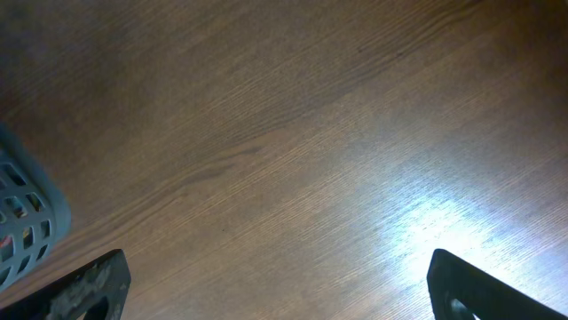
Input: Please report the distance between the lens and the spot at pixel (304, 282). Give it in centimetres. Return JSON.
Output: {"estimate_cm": 34.4}
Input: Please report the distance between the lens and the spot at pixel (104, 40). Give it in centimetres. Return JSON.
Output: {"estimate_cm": 31.2}
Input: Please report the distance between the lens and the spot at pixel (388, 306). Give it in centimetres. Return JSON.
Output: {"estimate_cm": 34.9}
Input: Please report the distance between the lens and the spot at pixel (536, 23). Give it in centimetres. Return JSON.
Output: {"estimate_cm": 32.0}
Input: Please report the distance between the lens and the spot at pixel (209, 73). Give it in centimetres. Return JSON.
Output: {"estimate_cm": 31.8}
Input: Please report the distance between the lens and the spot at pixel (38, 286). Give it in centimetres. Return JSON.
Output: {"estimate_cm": 33.7}
